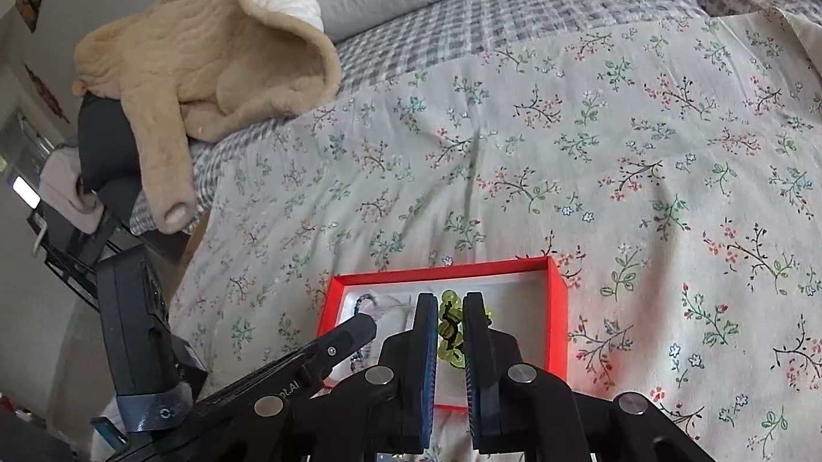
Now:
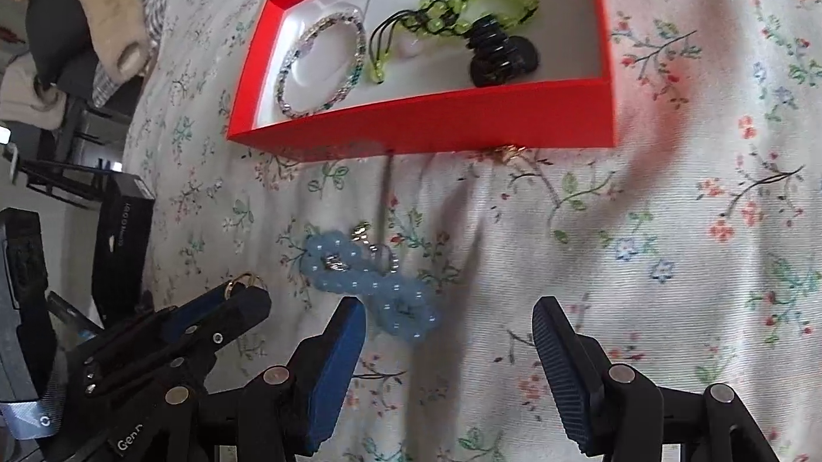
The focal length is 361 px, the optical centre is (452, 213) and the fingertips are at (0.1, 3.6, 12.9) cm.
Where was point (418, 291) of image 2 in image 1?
out of view
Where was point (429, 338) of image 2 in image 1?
out of view
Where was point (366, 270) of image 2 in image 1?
out of view
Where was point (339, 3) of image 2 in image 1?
[388, 296]
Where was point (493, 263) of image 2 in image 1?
out of view
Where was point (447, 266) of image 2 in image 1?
out of view
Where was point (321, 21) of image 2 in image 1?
[374, 306]
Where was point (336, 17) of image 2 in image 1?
[385, 305]
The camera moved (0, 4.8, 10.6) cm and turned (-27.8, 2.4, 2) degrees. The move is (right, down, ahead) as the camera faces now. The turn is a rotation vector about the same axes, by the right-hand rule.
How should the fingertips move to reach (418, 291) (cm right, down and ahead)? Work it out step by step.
Same point in image 1: out of view, so can't triangulate
Estimated depth ≈ 16.0 cm
Right of the camera = (x − centre x) × depth / focal length = (418 − 452) × 16.0 / 361 = -1.5 cm
Down from the camera = (y − centre y) × depth / focal length = (291 − 213) × 16.0 / 361 = 3.5 cm
Offset = (right, down, depth) − fingertips = (-1.5, 3.5, 16.0) − (0.1, 3.6, 12.9) = (-1.6, -0.1, 3.1) cm
Between the fingers? no
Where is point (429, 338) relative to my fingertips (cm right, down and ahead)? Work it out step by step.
Same point in image 1: out of view, so can't triangulate
Estimated depth ≈ 15.8 cm
Right of the camera ≈ -1.0 cm
Down from the camera ≈ 5.7 cm
Offset = (right, down, depth) − fingertips = (-1.0, 5.7, 15.8) − (0.1, 3.6, 12.9) = (-1.1, 2.1, 2.9) cm
Between the fingers? no
